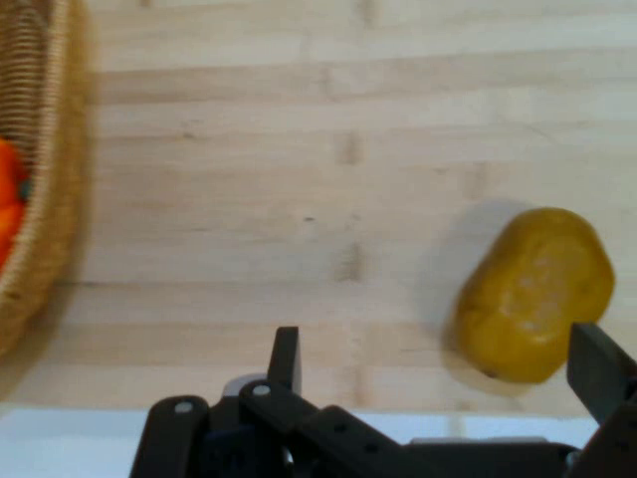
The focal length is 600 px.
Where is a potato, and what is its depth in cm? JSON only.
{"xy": [544, 278], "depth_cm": 28.2}
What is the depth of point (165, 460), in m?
0.105
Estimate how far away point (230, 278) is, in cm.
35.5
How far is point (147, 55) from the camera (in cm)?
40.4
